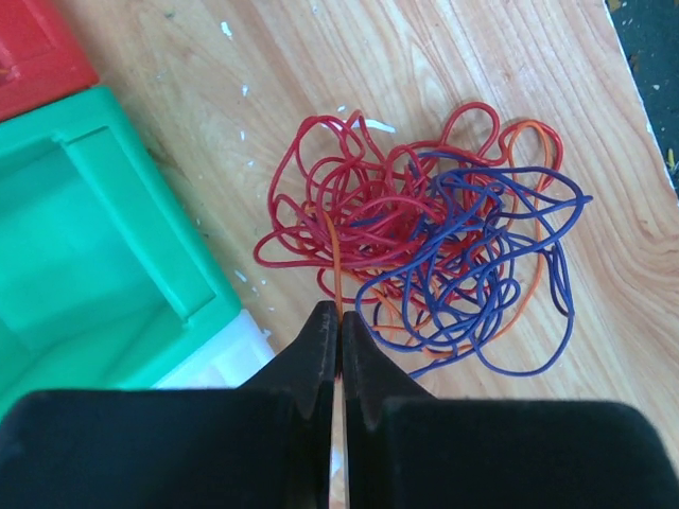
the surface at (110,167) observed depth - 19.5 centimetres.
the surface at (634,398) distance from viewpoint - 26.8 centimetres.
nearer to lens (the surface at (539,229) / the surface at (279,322)) - The surface at (539,229).
